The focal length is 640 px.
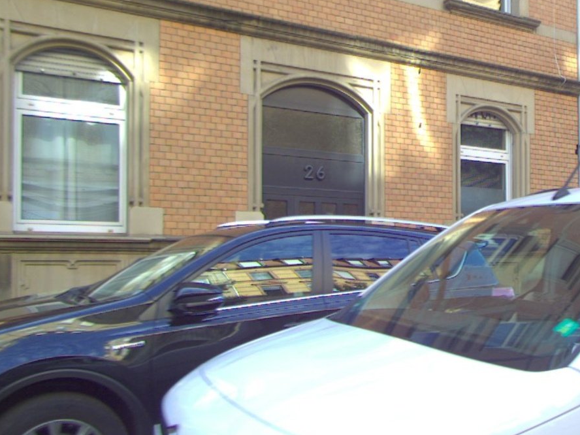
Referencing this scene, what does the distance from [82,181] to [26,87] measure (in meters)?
1.13

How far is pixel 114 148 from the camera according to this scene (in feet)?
25.7

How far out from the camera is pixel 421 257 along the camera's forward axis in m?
3.07

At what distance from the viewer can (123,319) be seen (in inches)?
148

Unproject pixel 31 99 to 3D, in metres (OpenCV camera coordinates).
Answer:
(-2.67, -1.19, 7.55)

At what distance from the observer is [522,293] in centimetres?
344

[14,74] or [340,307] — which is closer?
[340,307]

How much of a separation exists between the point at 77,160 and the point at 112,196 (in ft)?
2.01

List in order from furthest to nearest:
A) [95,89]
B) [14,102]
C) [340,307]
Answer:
[95,89], [14,102], [340,307]

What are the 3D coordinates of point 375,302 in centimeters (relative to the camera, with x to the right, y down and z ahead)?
(41, 39, 305)

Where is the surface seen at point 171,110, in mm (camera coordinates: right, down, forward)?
(-1294, -1160, 7798)

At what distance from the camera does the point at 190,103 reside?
7898 mm

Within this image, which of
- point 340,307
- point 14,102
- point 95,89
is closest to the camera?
point 340,307

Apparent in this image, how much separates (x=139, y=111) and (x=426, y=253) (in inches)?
205

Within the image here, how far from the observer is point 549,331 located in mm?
3227

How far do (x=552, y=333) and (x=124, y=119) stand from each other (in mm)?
5698

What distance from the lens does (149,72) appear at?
779cm

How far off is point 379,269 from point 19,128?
5.93 m

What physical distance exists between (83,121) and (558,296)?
249 inches

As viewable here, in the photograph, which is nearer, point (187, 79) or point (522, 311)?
point (522, 311)

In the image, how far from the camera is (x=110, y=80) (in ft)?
26.7

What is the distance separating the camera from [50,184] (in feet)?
26.0
